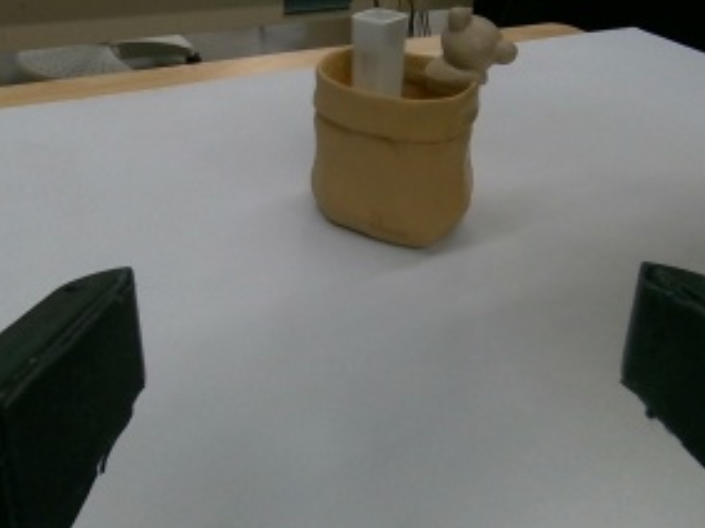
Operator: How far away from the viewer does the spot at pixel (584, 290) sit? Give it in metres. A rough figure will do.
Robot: Somewhere near 0.26 metres.
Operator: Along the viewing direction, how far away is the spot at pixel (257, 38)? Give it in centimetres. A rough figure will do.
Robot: 208 centimetres, roughly.
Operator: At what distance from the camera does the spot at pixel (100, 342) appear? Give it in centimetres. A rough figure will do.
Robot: The spot at pixel (100, 342) sits about 8 centimetres away.
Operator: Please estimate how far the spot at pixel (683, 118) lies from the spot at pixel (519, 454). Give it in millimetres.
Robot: That's roughly 368 millimetres.
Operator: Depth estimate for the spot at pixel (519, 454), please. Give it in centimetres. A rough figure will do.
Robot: The camera is 19 centimetres from the spot at pixel (519, 454).
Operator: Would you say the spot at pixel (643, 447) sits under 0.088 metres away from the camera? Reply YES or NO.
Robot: NO
